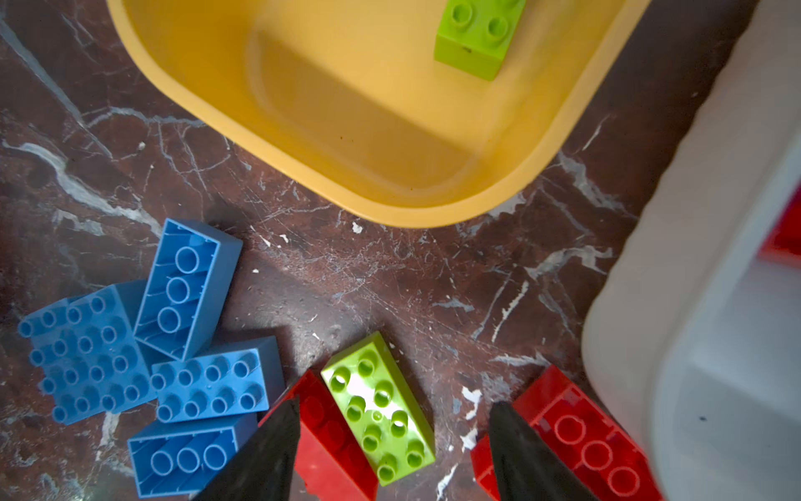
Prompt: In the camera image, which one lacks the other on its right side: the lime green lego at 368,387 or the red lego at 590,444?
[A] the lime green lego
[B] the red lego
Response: B

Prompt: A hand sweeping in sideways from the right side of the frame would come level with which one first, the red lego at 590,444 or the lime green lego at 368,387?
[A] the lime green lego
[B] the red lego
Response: B

